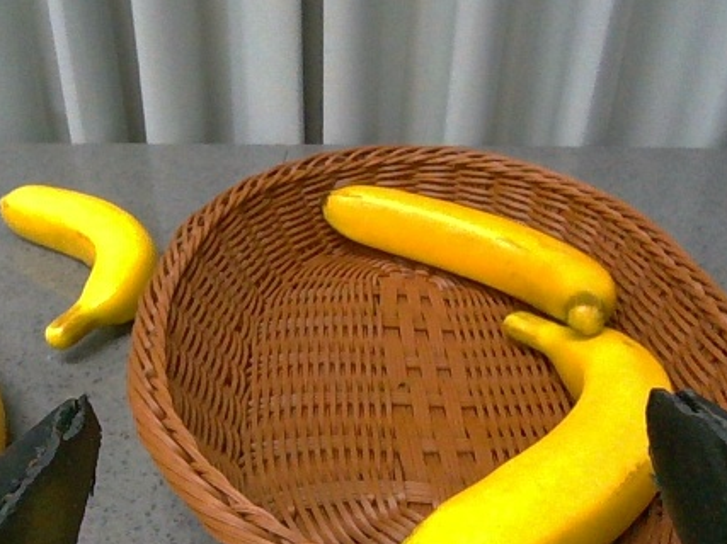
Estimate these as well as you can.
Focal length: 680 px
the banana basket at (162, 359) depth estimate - 25.7 centimetres
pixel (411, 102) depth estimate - 66.4 centimetres
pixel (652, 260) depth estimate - 35.1 centimetres
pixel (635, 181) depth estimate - 59.7 centimetres
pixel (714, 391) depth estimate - 28.7 centimetres
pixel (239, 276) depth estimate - 37.4 centimetres
